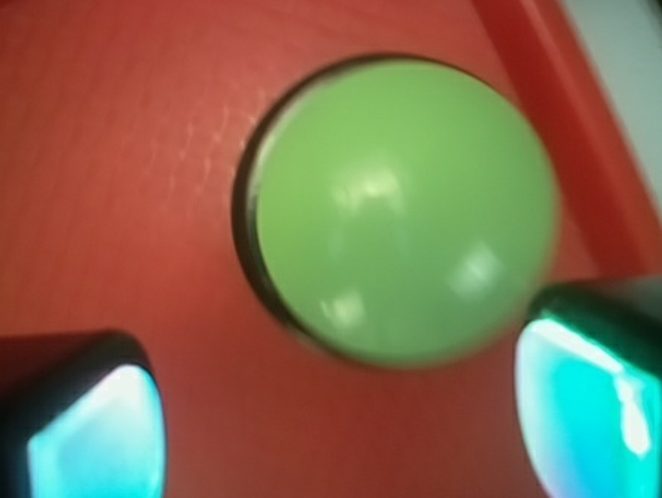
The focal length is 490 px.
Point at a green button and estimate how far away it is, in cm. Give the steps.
Position in the image: (400, 208)
Edges: (303, 336), (487, 84)
Size in pixels = √((487 - 303)² + (336 - 84)²) = 312 px
True size ≈ 7.4 cm
Distance from the camera = focal length · true size / size in pixels = 490 · 7.4 / 312 = 11.6 cm
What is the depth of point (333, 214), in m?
0.111
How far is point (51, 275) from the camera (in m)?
0.137
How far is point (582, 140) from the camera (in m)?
0.140
